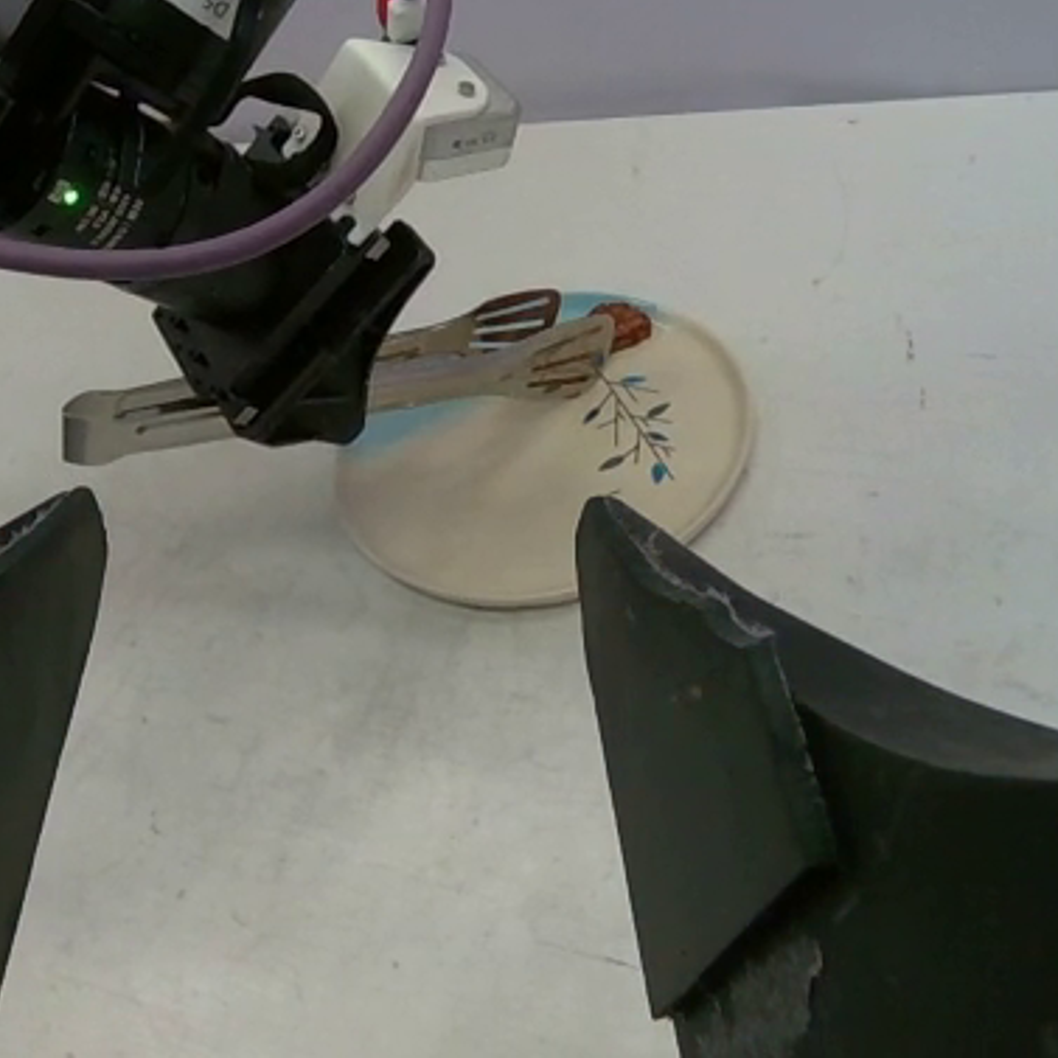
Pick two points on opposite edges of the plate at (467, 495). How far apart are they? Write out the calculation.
Actual size: about 20.2 cm
Opposite edges: (388, 572), (727, 353)
Size in pixels = sqrt((727 - 388)^2 + (572 - 353)^2) = 404 px
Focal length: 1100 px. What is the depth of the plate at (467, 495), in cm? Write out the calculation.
Depth = focal length * actual size / size in pixels = 1100 * 20.2 / 404 = 55.0 cm
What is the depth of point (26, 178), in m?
0.314
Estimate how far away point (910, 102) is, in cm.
67.2
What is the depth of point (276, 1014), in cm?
38.7
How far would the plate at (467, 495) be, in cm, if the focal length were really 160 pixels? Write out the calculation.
Depth = focal length * actual size / size in pixels = 160 * 20.2 / 404 = 8.0 cm
